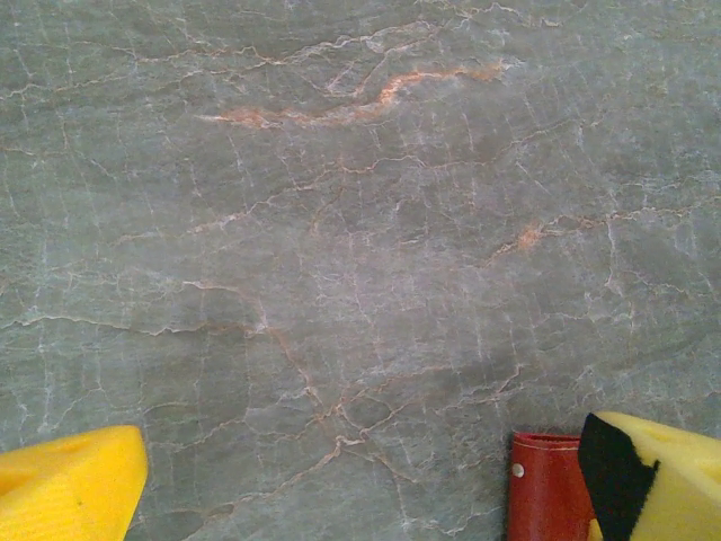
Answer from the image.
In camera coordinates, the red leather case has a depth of 0.217 m.
